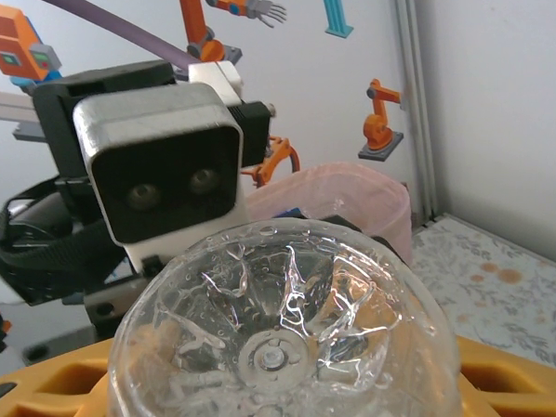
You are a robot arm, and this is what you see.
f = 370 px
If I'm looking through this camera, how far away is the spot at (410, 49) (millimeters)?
Depth: 743 millimeters.
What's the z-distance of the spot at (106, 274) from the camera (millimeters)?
About 219 millimeters from the camera.
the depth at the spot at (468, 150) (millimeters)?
It's about 807 millimeters away.
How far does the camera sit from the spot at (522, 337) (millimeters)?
The depth is 565 millimeters.
